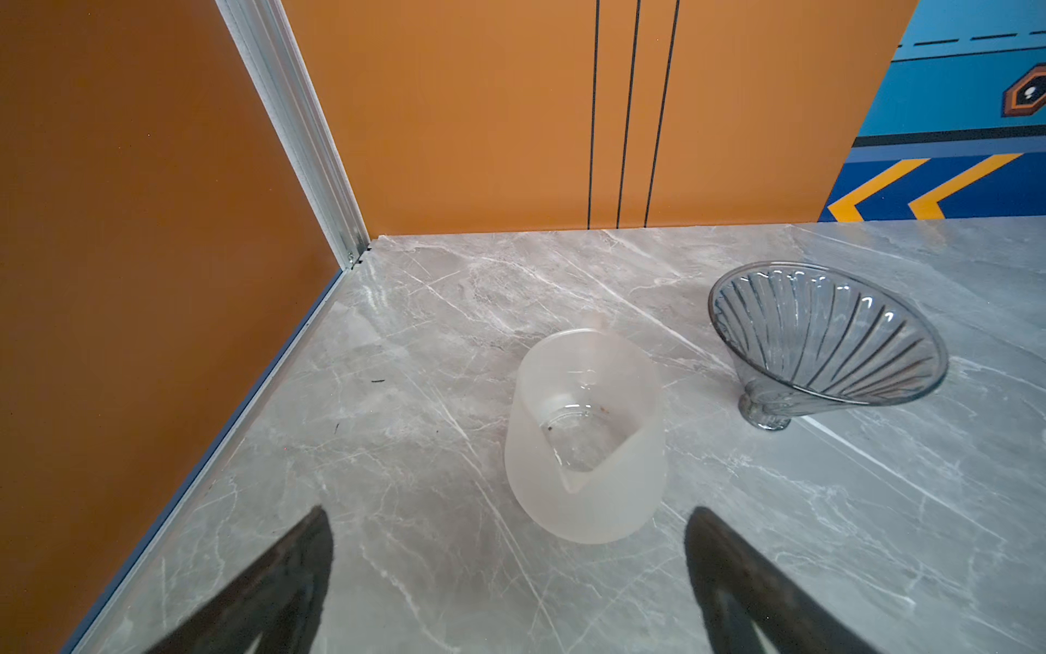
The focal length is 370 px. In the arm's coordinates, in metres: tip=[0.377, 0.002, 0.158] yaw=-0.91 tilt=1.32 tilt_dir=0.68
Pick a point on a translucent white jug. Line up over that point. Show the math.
Translucent white jug: pixel (575, 407)
Spot straight below the gripper: (528, 651)
Offset right in the image ≈ 0.044 m
Offset up in the image ≈ 0.134 m
Image right, in the arm's axes = (cos(yaw), sin(yaw)) = (cos(-0.91), sin(-0.91)) = (0.614, -0.790)
Image up, in the arm's axes = (-sin(yaw), cos(yaw)) = (0.790, 0.614)
Move = offset right × image right + offset up × image up = 0.044 × (0.614, -0.790) + 0.134 × (0.790, 0.614) = (0.133, 0.048) m
New position = tip + move = (0.377, 0.002) + (0.133, 0.048) = (0.510, 0.050) m
Distance to move = √(0.133² + 0.048²) = 0.141 m
Lined up before the move (within 0.02 m)? 0.141 ≥ 0.02, so no
